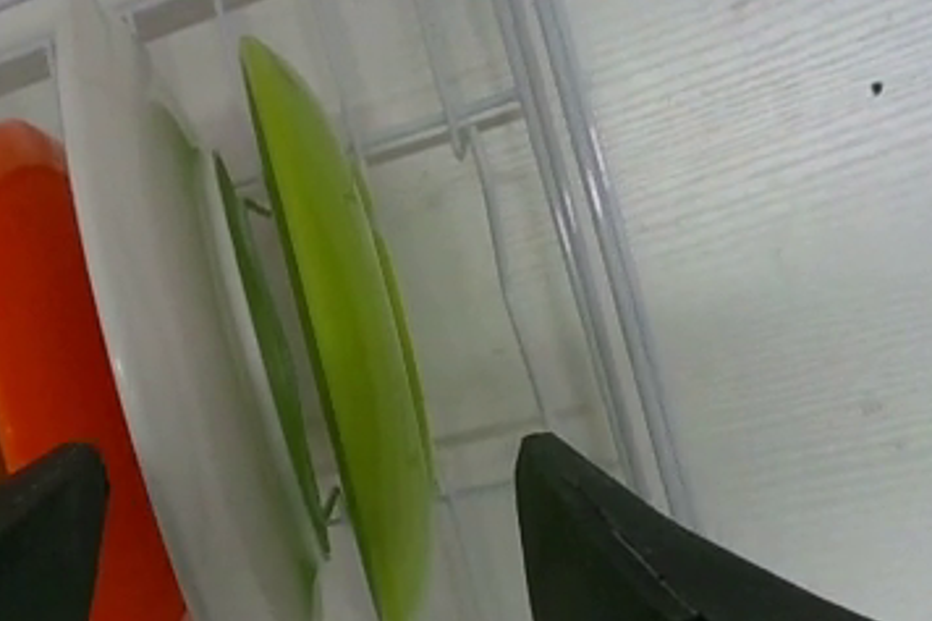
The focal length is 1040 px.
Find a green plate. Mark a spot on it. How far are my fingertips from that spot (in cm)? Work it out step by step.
Where the fingertips would meet: at (308, 458), depth ≈ 14.9 cm
Green plate: at (344, 297), depth ≈ 18.8 cm
Ahead = object depth − fingertip depth = 18.8 − 14.9 = 3.9 cm
Right of the fingertips ≈ 0.5 cm
Down from the fingertips ≈ -2.4 cm
Total distance = √(ahead² + right² + down²) = √(3.9² + 0.5² + (-2.4)²) = 4.6 cm
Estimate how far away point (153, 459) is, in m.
0.16
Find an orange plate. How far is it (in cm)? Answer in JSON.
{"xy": [45, 368], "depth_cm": 19.9}
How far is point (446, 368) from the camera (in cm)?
31.7
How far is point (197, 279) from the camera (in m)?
0.18
